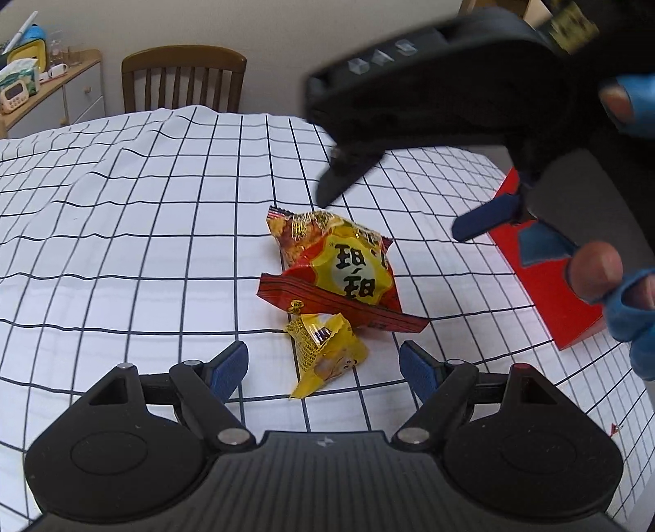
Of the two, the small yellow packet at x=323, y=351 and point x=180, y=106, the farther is point x=180, y=106.
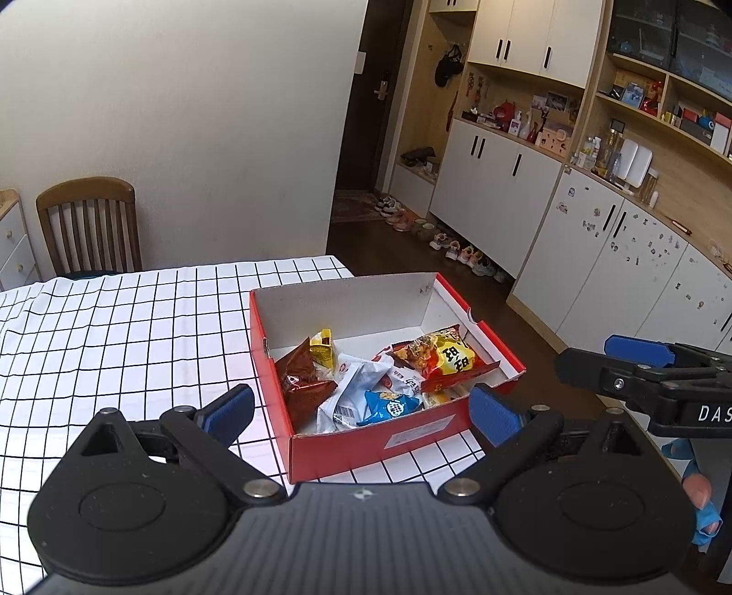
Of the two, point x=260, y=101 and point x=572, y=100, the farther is point x=572, y=100.
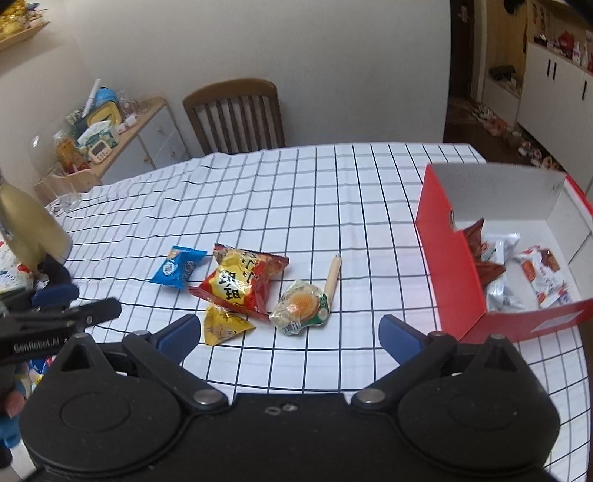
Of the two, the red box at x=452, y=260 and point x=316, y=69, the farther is point x=316, y=69.
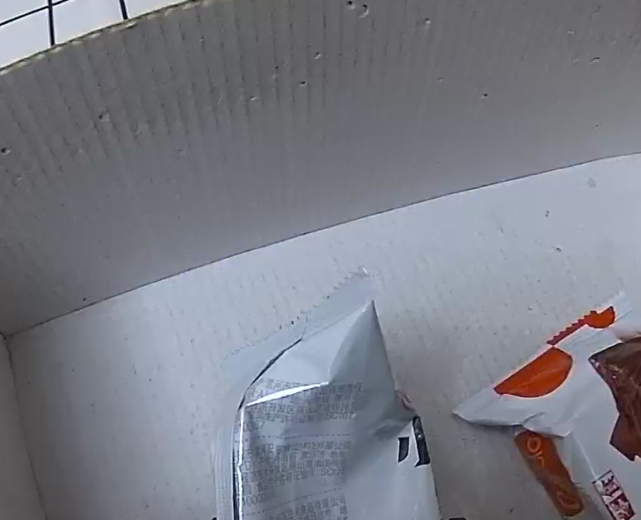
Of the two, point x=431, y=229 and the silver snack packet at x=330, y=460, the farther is point x=431, y=229.
